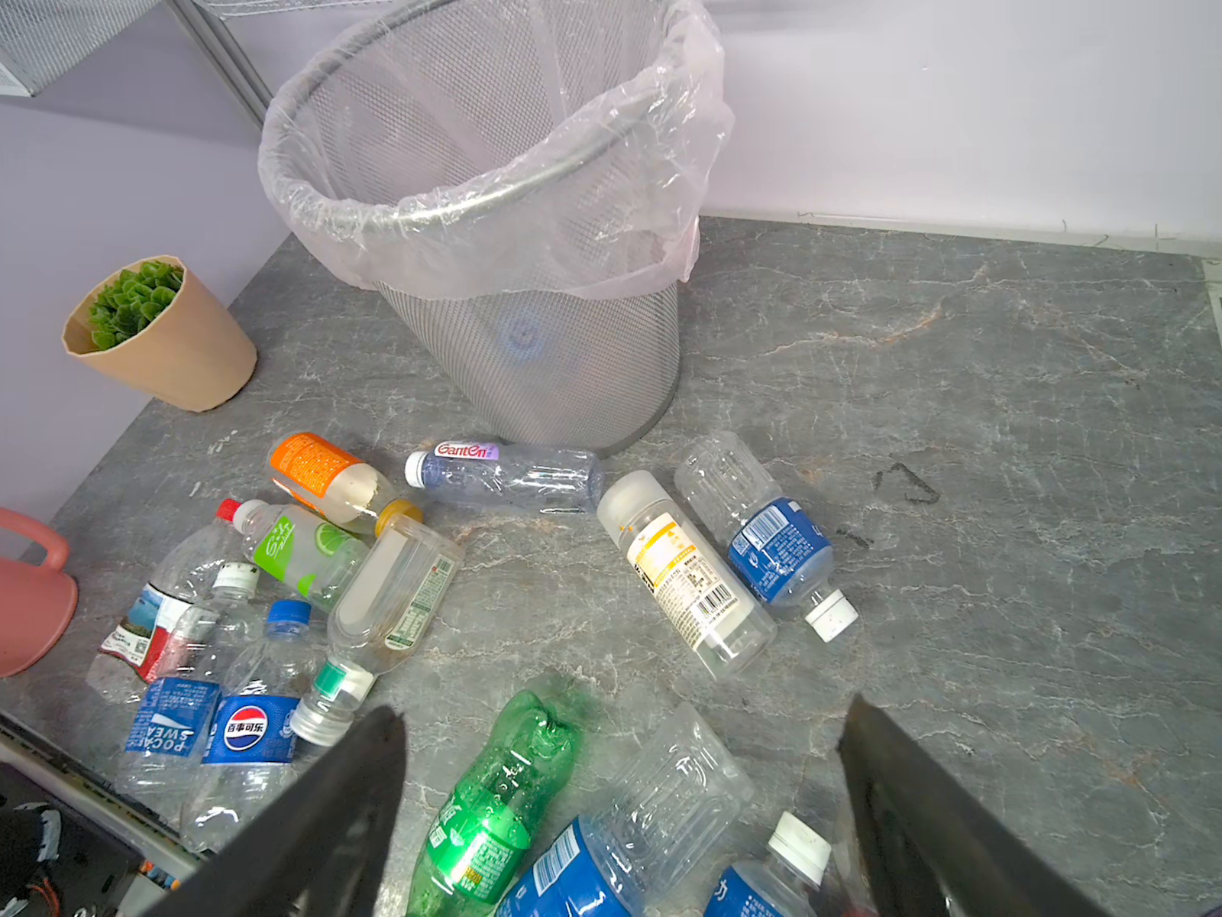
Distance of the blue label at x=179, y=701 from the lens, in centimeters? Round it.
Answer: That's 39 centimeters.
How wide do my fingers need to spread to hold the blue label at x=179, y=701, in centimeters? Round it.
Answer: Somewhere near 5 centimeters.
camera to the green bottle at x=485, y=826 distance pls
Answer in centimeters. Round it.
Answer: 32 centimeters from the camera.
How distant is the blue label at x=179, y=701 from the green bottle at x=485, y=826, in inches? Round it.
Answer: ~10 inches
